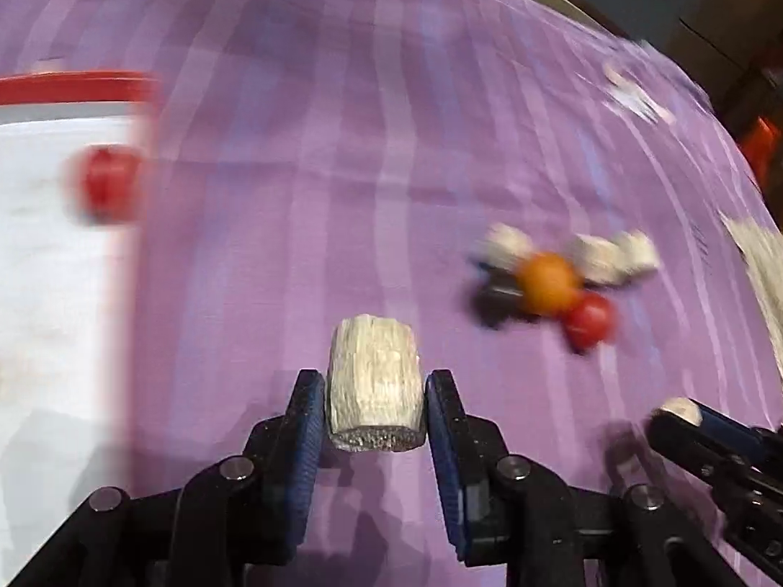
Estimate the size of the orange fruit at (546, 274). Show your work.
True size ≈ 3.3 cm
Opposite edges: (542, 252), (556, 315)
Size in pixels = √((556 - 542)² + (315 - 252)²) = 65 px
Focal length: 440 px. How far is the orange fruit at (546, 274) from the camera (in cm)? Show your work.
Depth = focal length · true size / size in pixels = 440 · 3.3 / 65 = 22.3 cm
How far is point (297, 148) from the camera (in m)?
0.23
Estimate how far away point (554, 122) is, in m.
0.33
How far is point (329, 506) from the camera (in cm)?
15.1
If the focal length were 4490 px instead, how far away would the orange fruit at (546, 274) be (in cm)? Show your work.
Depth = focal length · true size / size in pixels = 4490 · 3.3 / 65 = 228.0 cm
